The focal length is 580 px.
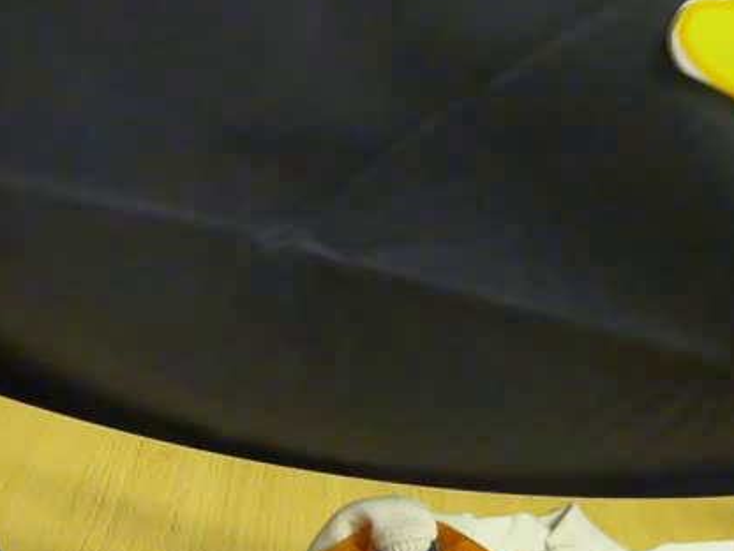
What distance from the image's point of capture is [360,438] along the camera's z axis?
0.36 m

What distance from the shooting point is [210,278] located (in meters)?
0.29

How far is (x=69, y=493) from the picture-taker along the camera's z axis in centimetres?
28.5

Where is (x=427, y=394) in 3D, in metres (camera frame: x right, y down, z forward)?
(0.037, 0.083, 0.338)

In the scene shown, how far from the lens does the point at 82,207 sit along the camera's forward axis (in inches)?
10.72

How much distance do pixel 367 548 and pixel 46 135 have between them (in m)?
0.26

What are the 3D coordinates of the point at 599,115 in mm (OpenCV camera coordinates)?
(109, -88, 244)

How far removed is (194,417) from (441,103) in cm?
26.8

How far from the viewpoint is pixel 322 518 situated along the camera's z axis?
0.33 metres

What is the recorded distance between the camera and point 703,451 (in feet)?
1.27

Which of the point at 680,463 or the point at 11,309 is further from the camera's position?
the point at 680,463

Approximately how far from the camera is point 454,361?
32.2 centimetres

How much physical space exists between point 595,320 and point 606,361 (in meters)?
0.04

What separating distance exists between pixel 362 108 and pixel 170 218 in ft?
0.38

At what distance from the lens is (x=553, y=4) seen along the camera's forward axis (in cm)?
22.1

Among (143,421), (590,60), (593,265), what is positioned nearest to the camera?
(590,60)

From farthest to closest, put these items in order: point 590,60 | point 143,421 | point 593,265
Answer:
point 143,421 > point 593,265 > point 590,60

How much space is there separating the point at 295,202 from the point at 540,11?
15.6 centimetres

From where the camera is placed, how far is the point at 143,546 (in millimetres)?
270

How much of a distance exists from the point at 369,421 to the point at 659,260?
0.687ft

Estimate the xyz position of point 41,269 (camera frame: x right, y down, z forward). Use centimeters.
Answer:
(-19.2, -0.6, 29.3)

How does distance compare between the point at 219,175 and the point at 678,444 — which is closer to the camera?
the point at 219,175

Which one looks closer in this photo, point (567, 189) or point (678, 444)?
point (567, 189)
